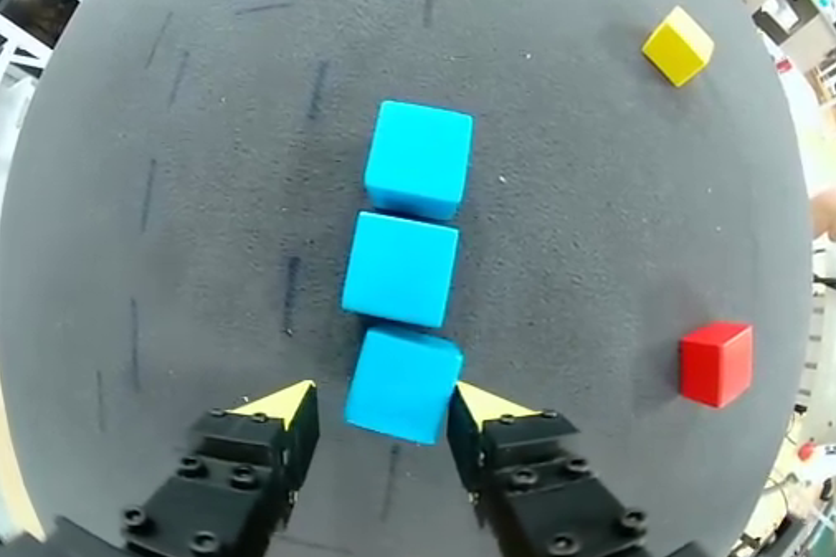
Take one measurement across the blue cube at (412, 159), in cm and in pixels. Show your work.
Real span ≈ 3.0 cm
Endpoints: (370, 152), (466, 169)
Span in the image = √((466 - 370)² + (169 - 152)²) = 97 px
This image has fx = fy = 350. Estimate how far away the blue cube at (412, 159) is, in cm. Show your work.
Depth = focal length × real span / span in the image = 350 × 3.0 / 97 = 10.8 cm
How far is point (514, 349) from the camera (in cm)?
12.3
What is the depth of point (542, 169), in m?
0.128
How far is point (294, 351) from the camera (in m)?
0.129
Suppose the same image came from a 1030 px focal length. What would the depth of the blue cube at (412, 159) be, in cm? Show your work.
Depth = focal length × real span / span in the image = 1030 × 3.0 / 97 = 31.9 cm
